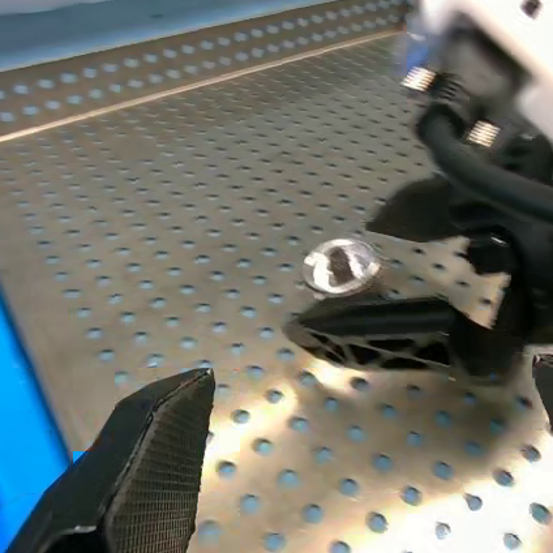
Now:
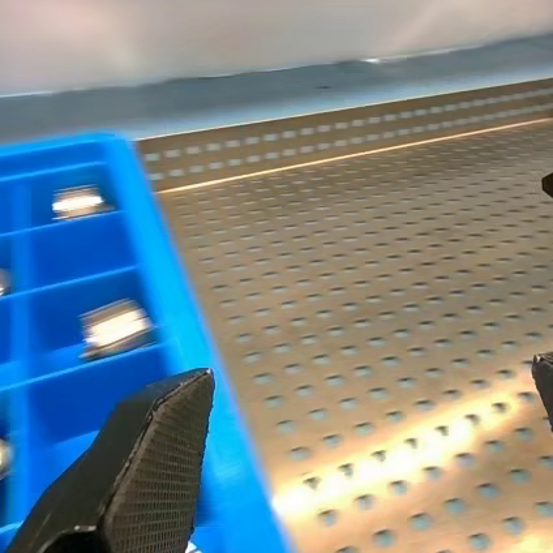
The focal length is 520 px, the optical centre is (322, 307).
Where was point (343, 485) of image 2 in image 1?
hidden
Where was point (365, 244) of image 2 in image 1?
[206, 178]
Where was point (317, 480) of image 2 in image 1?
hidden
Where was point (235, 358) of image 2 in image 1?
[64, 316]
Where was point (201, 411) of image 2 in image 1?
on the gripper
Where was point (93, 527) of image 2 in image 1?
on the gripper
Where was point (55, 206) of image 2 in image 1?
out of view
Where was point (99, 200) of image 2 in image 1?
out of view
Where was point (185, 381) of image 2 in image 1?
on the gripper
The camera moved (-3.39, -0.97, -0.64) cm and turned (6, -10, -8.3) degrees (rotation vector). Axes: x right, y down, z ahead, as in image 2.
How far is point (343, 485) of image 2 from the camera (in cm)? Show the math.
Same point in image 1: hidden, so can't triangulate
Depth by eye ~ 20.8 cm
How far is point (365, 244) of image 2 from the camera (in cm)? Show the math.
Same point in image 1: (206, 178)
Lens distortion: small
Without the rotation = (206, 178) rotated by (-6, 10, 8.3) degrees = (315, 228)
Shift in x = 315 - 365 = -50 px
Pixels from centre = 315 - 322 = -7 px
Depth = (focal length * move right - pixels from centre * move ahead) / shift = (520 * (-3.39) - (-7) * (-0.64)) / (-50) = (-1762.8 - 4.48) / (-50) = -1767.28 / (-50) = 35.3 cm
